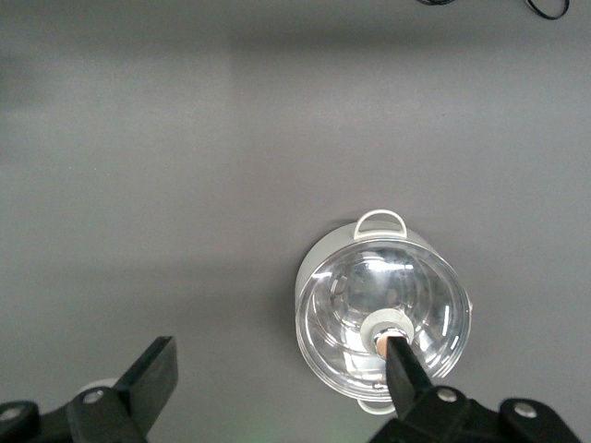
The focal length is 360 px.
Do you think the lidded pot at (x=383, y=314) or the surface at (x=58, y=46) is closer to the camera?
The lidded pot at (x=383, y=314) is in front.

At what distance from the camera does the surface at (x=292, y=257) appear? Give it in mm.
The camera is 612 mm from the surface at (x=292, y=257).

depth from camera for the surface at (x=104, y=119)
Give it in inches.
About 22.7 in from the camera.

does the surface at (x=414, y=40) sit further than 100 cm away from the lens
Nope

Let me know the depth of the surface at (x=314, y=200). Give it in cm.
I'd estimate 59.4 cm.

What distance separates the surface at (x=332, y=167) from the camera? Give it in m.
Its depth is about 0.583 m.

